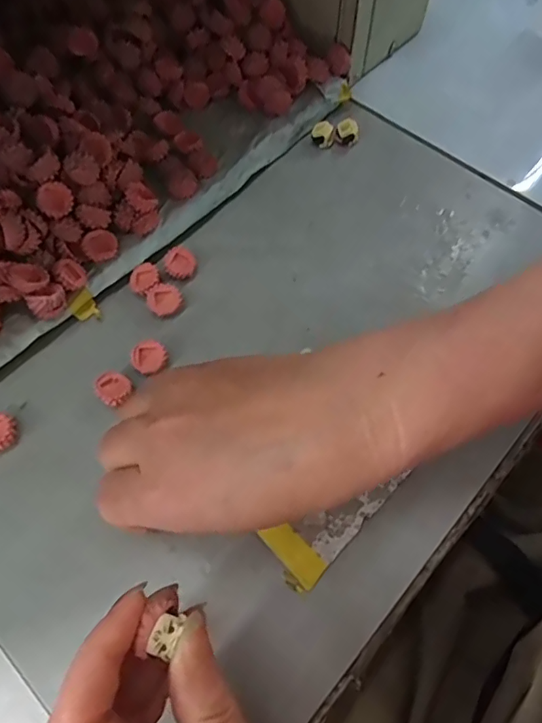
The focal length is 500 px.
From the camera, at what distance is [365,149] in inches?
14.42

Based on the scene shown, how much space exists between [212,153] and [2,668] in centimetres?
31.7

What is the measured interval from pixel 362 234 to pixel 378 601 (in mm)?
222

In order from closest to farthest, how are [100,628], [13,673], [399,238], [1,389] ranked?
[100,628] → [13,673] → [1,389] → [399,238]

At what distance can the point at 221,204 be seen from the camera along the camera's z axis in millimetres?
339

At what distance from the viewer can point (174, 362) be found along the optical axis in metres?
0.302

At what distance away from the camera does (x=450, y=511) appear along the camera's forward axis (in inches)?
10.42

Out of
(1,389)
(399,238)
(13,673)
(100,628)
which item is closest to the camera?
(100,628)

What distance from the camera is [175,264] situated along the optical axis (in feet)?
1.034

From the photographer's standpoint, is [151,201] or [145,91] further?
[145,91]

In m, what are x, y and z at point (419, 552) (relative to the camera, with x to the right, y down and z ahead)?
(0.075, 0.097, 0.254)

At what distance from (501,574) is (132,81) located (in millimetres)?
418

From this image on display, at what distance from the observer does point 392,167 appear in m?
0.358

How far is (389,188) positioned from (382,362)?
0.707 ft

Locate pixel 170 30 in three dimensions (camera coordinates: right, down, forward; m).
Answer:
(-0.073, -0.240, 0.364)

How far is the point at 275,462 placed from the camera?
175mm

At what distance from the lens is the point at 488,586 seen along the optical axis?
1.063ft

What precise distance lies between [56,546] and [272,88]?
31.8 cm

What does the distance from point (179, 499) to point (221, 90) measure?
0.307 metres

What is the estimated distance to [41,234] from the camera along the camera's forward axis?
0.942ft

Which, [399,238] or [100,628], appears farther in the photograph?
[399,238]

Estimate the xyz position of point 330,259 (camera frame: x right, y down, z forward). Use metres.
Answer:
(0.039, -0.067, 0.331)

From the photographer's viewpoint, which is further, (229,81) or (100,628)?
(229,81)
